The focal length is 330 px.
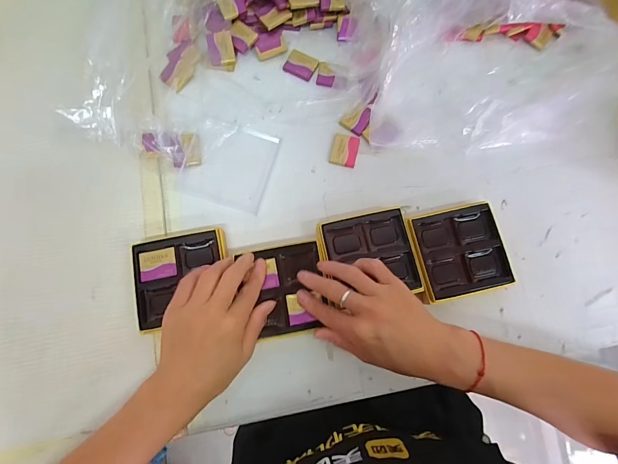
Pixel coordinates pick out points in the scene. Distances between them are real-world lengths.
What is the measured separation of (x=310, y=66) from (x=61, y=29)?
1.010ft

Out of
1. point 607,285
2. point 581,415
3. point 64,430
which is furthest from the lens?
point 607,285

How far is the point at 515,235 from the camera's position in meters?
0.402

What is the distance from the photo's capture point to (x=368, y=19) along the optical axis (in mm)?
407

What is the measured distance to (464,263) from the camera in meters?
0.365

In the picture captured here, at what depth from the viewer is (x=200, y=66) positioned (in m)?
0.433

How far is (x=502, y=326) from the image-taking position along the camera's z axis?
378 mm

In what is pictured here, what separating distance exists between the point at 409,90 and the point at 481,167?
0.133m

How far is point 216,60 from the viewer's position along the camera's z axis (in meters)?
0.430

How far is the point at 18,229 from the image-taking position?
0.373 meters

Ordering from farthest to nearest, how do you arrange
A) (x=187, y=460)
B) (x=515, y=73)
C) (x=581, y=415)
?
(x=187, y=460) → (x=515, y=73) → (x=581, y=415)

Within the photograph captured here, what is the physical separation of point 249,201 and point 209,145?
0.087 m

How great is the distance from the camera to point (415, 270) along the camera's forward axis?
0.362 m

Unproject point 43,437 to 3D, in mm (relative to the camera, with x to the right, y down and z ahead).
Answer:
(-280, 217, 349)

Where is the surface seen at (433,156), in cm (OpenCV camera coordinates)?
(15.4, -9.4, 40.9)

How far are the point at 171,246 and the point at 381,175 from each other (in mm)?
259

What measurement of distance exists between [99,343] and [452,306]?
0.398m

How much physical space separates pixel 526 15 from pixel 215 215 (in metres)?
0.411

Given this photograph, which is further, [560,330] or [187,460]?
[187,460]

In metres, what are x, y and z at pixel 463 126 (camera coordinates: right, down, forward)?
(0.193, -0.132, 0.415)

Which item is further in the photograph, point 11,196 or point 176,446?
point 176,446

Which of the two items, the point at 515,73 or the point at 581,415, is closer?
the point at 581,415

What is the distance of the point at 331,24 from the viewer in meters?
0.446
